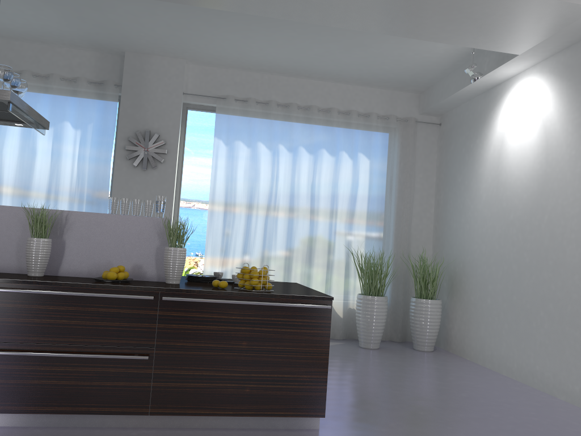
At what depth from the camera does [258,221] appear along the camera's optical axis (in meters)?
6.64

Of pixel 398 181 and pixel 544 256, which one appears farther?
pixel 398 181

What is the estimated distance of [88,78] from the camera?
642cm

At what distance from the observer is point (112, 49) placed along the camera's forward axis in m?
6.31

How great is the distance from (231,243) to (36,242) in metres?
3.47

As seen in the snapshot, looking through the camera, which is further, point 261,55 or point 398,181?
point 398,181

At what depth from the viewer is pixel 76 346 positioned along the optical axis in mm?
2961

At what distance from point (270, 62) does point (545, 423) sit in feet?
16.1

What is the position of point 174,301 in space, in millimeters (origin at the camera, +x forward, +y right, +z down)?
(3072, -708, 507)

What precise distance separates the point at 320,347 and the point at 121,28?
14.4 feet

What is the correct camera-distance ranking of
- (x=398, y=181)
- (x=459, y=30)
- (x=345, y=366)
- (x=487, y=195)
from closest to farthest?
(x=459, y=30) < (x=345, y=366) < (x=487, y=195) < (x=398, y=181)

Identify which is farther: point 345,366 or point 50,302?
point 345,366

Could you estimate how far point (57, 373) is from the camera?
9.62 ft

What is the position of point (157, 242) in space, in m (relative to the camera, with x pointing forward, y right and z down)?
(3.53, -0.93, 0.17)

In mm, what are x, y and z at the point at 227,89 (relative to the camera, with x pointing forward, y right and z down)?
(6723, -845, -1709)

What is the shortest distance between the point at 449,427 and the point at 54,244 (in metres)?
2.97

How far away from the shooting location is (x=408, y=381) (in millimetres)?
4676

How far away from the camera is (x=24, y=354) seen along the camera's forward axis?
286 centimetres

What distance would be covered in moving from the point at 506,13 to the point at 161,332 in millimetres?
3660

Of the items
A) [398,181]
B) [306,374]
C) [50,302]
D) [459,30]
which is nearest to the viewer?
[50,302]

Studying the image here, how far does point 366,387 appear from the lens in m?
4.37

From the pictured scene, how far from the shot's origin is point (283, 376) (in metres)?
3.17

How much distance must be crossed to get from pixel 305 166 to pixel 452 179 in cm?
196
